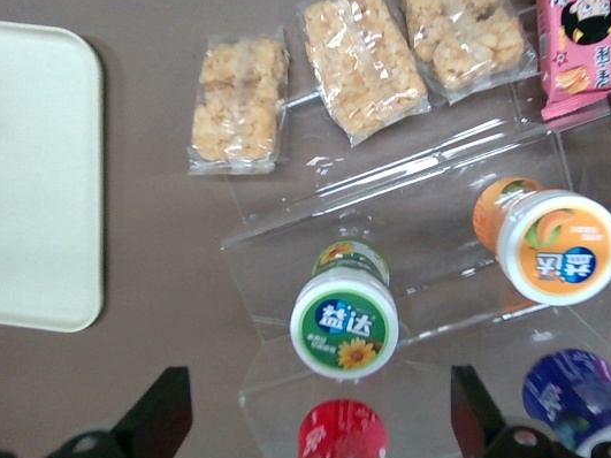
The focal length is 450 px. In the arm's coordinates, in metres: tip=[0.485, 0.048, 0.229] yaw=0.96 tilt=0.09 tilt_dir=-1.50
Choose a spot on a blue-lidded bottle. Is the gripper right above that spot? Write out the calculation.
Blue-lidded bottle: at (587, 399)
Going straight down, the gripper lands at: (342, 302)
Error right in the picture ≈ 0.113 m
Error up in the picture ≈ -0.039 m
Picture right, in the arm's axes = (cos(yaw), sin(yaw)) = (cos(0.96), sin(0.96)) = (0.574, 0.819)
Picture up, in the arm's axes = (-sin(yaw), cos(yaw)) = (-0.819, 0.574)
Move = error right * picture right + error up * picture up = 0.113 * (0.574, 0.819) + (-0.039) * (-0.819, 0.574) = (0.097, 0.070) m
Goal = tip + move = (0.485, 0.048) + (0.097, 0.070) = (0.582, 0.118) m
Distance to move = sqrt(0.097^2 + 0.070^2) = 0.120 m
Lined up (within 0.02 m)? 0.120 >= 0.02, so no
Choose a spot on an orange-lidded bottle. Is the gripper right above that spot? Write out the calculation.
Orange-lidded bottle: at (557, 243)
Going straight down, the gripper lands at: (342, 302)
Error right in the picture ≈ 0.101 m
Error up in the picture ≈ 0.029 m
Picture right, in the arm's axes = (cos(yaw), sin(yaw)) = (cos(0.96), sin(0.96)) = (0.574, 0.819)
Picture up, in the arm's axes = (-sin(yaw), cos(yaw)) = (-0.819, 0.574)
Move = error right * picture right + error up * picture up = 0.101 * (0.574, 0.819) + 0.029 * (-0.819, 0.574) = (0.034, 0.099) m
Goal = tip + move = (0.485, 0.048) + (0.034, 0.099) = (0.519, 0.147) m
Distance to move = sqrt(0.034^2 + 0.099^2) = 0.105 m
Lined up (within 0.02 m)? 0.105 >= 0.02, so no
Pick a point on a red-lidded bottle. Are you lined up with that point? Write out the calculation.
Red-lidded bottle: at (336, 445)
Going straight down, the gripper lands at: (342, 302)
Error right in the picture ≈ -0.003 m
Error up in the picture ≈ -0.069 m
Picture right, in the arm's axes = (cos(yaw), sin(yaw)) = (cos(0.96), sin(0.96)) = (0.574, 0.819)
Picture up, in the arm's axes = (-sin(yaw), cos(yaw)) = (-0.819, 0.574)
Move = error right * picture right + error up * picture up = -0.003 * (0.574, 0.819) + (-0.069) * (-0.819, 0.574) = (0.055, -0.042) m
Goal = tip + move = (0.485, 0.048) + (0.055, -0.042) = (0.540, 0.006) m
Distance to move = sqrt(0.055^2 + (-0.042)^2) = 0.069 m
Lined up (within 0.02 m)? 0.069 >= 0.02, so no
